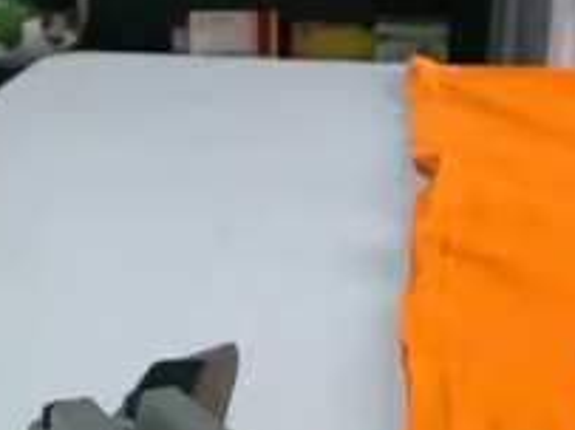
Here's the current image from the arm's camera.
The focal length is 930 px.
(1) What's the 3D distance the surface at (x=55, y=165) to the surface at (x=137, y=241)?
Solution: It comes to 10.8 cm.
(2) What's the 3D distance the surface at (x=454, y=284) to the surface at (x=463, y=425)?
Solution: It comes to 9.1 cm.
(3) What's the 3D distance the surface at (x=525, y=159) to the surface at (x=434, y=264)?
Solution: It comes to 14.4 cm.
